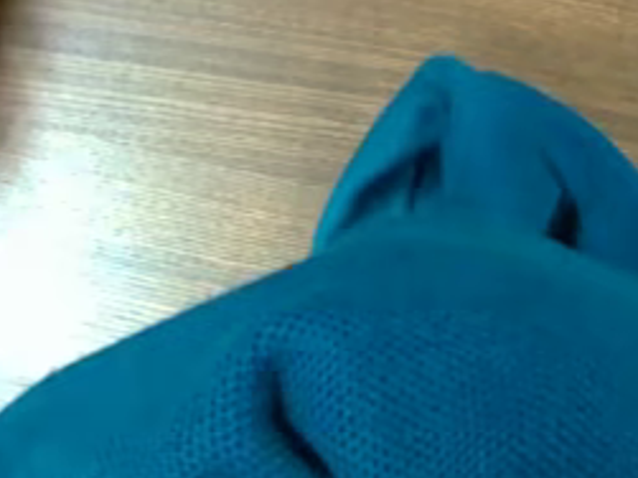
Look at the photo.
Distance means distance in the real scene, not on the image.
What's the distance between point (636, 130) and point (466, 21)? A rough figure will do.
9 cm
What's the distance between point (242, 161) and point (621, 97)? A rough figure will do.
17 cm
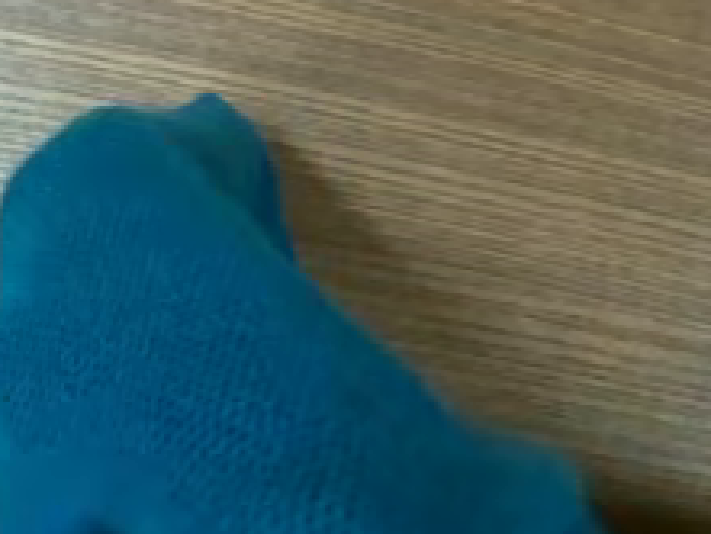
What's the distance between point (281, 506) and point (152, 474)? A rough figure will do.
2 cm
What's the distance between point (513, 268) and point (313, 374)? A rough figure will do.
15 cm
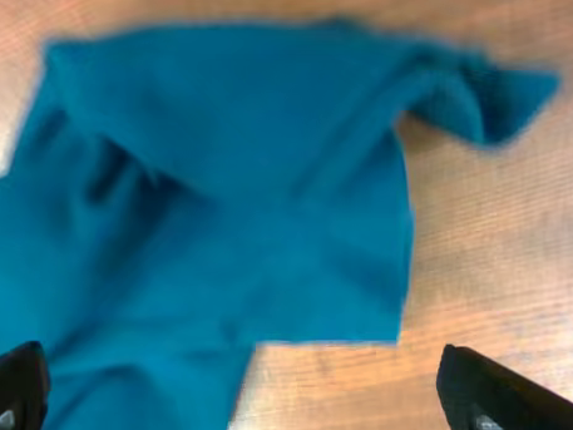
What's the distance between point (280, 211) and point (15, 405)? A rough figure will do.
12 cm
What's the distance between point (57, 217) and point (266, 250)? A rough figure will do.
11 cm
